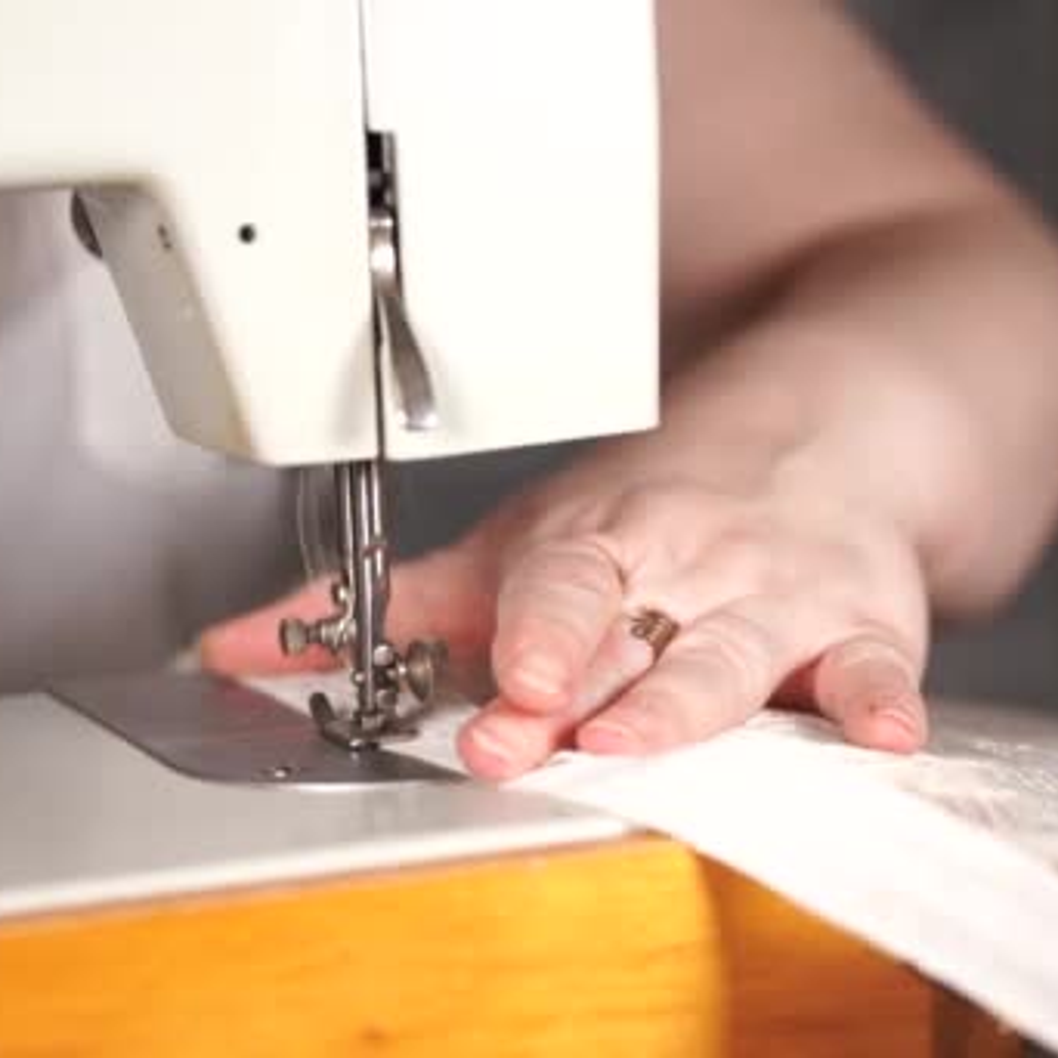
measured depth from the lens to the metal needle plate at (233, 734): 80.7 cm
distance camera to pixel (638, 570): 84.0 cm
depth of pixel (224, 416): 76.3 cm
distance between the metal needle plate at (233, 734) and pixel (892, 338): 19.8 cm
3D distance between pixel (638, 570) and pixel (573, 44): 11.3 cm
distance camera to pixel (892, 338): 94.6 cm
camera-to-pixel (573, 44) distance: 76.9 cm
